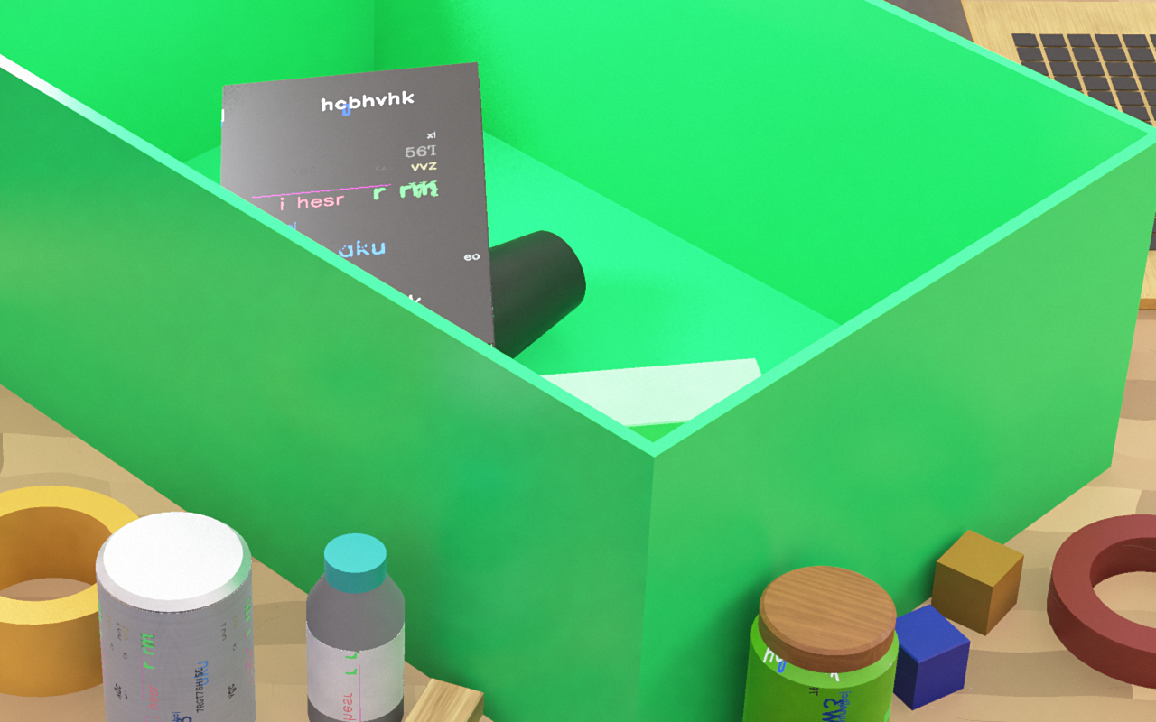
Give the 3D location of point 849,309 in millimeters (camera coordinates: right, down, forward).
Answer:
(160, -31, 1864)

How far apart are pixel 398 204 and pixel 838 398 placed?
378 mm

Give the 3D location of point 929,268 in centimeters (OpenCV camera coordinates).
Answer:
(20.1, -5.3, 180.3)

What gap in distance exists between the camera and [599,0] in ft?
6.25

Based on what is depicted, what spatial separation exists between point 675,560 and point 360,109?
48.4cm

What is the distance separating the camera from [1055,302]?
1636mm

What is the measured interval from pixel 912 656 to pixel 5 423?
534 mm

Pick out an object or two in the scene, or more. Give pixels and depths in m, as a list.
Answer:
- can [176, 621]: 1.487 m
- block [977, 582]: 1.639 m

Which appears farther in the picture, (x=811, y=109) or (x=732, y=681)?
(x=811, y=109)

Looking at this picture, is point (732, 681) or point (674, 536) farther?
point (732, 681)

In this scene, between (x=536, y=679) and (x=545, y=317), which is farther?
(x=545, y=317)

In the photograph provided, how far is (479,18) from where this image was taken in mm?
1993

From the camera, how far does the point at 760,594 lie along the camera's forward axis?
1536 millimetres

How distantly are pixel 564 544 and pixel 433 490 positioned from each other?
0.09 metres

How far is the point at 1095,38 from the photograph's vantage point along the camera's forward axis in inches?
84.46

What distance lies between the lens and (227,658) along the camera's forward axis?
1.51m

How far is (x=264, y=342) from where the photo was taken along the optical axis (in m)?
1.59

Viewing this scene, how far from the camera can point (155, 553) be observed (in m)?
1.51
